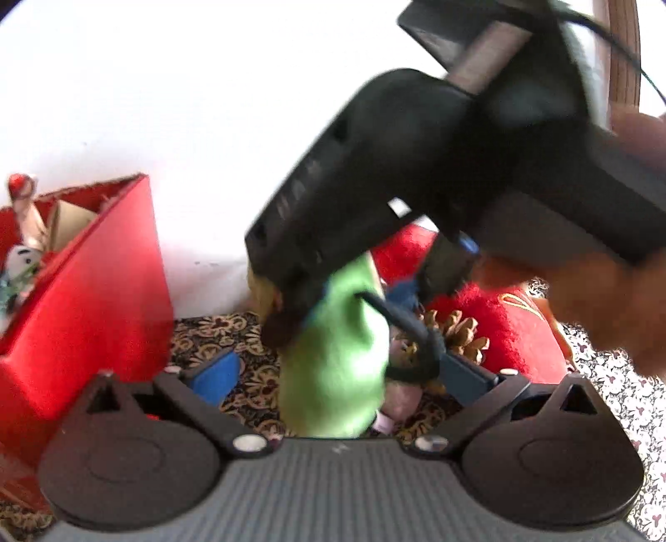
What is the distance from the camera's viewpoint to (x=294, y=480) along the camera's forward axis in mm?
49

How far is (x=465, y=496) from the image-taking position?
44 millimetres

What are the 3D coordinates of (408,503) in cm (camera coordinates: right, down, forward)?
(1.3, 4.0, 4.4)

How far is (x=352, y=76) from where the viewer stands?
226mm

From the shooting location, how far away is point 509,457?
5.1 cm

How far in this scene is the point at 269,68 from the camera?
7.86 inches

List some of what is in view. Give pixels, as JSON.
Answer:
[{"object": "patterned cloth", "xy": [249, 367]}, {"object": "red box", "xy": [96, 300]}, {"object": "pine cone", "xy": [453, 329]}, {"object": "pinkish plush", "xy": [399, 400]}]

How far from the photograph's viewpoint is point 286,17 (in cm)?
17.5

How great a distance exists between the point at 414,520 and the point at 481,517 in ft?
0.040

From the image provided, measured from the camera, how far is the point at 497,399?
0.076m

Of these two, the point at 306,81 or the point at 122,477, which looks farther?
the point at 306,81

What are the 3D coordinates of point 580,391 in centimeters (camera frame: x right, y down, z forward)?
(7.4, 3.4, 6.8)

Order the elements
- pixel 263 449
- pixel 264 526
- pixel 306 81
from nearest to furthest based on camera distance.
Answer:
pixel 264 526 < pixel 263 449 < pixel 306 81

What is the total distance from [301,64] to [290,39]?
0.025 meters

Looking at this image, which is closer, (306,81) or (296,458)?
(296,458)

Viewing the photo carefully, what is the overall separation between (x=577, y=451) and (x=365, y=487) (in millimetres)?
49

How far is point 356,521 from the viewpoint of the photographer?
4.0cm

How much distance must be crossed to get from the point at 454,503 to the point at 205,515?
0.044 m
